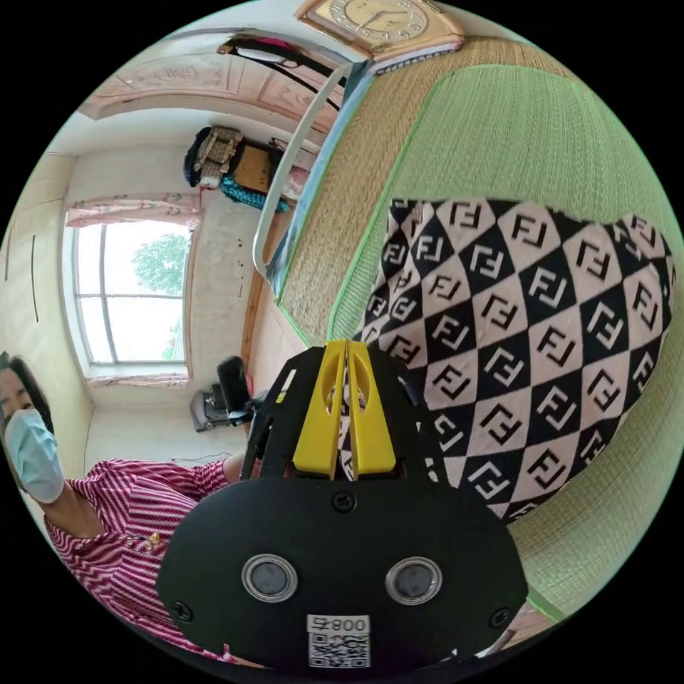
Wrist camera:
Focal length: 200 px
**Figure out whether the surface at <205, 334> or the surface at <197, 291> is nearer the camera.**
The surface at <197, 291>

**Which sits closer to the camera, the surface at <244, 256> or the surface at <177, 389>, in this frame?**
The surface at <244, 256>

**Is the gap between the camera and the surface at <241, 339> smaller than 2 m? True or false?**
False

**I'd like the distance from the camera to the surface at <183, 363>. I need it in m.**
2.70 m

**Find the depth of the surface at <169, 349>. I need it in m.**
2.49 m

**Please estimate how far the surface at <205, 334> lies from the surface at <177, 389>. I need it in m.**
1.14 m

